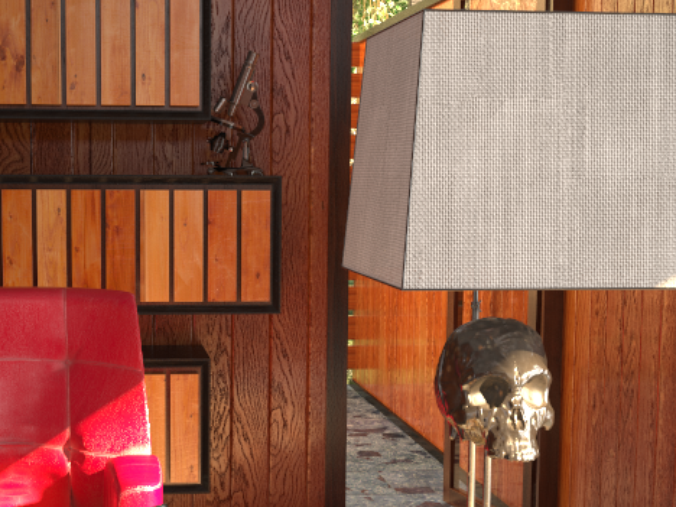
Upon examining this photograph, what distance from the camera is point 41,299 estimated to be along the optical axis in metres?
2.75

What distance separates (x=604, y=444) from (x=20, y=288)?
1812 mm

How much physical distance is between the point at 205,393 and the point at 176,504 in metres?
0.50

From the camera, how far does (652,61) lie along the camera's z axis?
132 cm

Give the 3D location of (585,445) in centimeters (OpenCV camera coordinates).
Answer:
(74, 58, 388)

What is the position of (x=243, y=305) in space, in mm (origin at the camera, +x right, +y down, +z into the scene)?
(-268, 147, 3606)

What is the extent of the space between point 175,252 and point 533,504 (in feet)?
4.93

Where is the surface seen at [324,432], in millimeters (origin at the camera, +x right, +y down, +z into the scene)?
(-43, 557, 3969)

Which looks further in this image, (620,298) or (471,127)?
(620,298)

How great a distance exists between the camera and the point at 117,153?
12.5ft

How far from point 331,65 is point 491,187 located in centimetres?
266

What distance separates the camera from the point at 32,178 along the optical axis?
3.47 meters

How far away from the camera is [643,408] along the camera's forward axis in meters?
3.48

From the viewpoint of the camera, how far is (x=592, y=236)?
4.27 ft

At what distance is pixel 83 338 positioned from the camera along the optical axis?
2726mm

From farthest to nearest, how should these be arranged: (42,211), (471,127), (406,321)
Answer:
1. (406,321)
2. (42,211)
3. (471,127)

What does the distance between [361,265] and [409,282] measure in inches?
7.9

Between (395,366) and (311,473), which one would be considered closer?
(311,473)

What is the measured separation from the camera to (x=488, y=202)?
4.21 ft

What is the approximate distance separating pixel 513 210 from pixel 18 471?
1772 millimetres

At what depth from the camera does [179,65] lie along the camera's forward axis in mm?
3504

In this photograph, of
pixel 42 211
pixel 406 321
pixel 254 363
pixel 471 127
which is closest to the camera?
pixel 471 127
